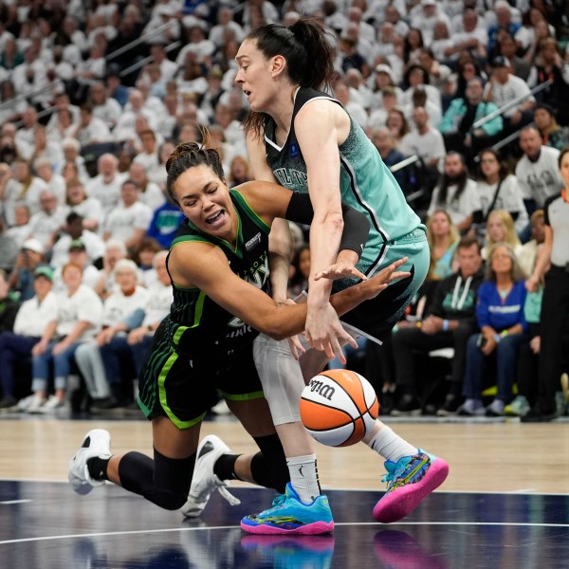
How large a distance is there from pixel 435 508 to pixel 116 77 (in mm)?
13569

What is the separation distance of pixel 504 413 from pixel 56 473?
4635 millimetres

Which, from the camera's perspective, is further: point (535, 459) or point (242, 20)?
point (242, 20)

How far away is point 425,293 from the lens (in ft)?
35.1

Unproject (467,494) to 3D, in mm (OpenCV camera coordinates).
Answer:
(798, 918, 5230)

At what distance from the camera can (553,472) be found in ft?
20.1

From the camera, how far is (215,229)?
4164mm

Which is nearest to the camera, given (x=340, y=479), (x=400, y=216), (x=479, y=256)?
(x=400, y=216)

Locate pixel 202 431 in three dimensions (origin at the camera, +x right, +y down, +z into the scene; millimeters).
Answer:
(-606, 1090, 8844)

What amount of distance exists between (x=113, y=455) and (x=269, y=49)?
178 cm

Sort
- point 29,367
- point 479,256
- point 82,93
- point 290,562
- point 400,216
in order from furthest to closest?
1. point 82,93
2. point 29,367
3. point 479,256
4. point 400,216
5. point 290,562

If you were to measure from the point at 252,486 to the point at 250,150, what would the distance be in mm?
1985

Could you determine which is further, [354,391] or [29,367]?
[29,367]

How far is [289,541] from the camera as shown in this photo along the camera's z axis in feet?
13.5

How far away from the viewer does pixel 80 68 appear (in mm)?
18609

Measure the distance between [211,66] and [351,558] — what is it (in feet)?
44.2

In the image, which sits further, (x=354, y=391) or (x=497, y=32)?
(x=497, y=32)

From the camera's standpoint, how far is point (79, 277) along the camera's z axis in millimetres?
12250

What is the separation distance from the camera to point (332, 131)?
4.07m

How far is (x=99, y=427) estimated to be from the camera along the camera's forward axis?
9.89 metres

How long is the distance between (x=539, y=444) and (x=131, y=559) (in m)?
4.40

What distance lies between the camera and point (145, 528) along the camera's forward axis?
176 inches

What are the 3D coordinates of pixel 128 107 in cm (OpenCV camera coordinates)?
(-216, -245, 1656)
